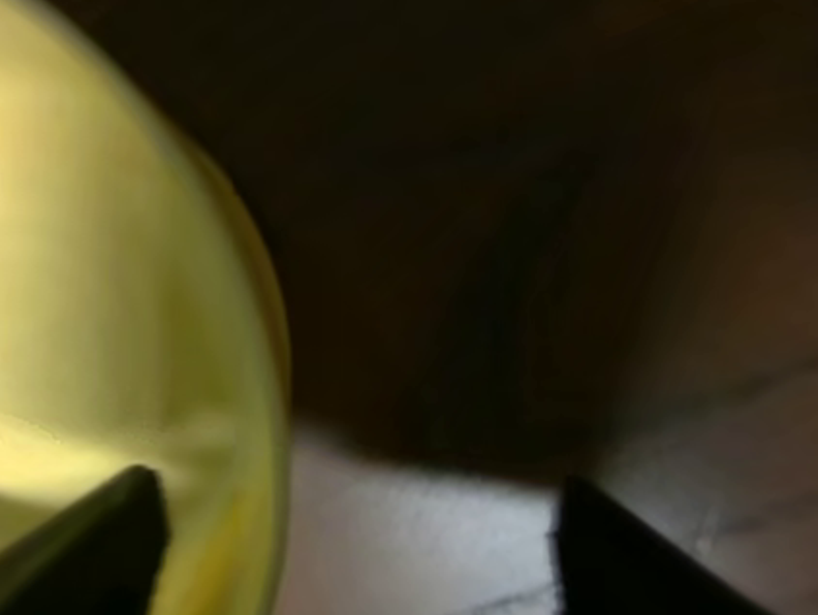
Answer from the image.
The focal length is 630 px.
how much sideways and how much vertical for the gripper to target the yellow bowl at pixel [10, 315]
=> 6.8cm left; 1.6cm up
how far is the yellow bowl in front of gripper along the direction its pointing
=> Around 3.9cm
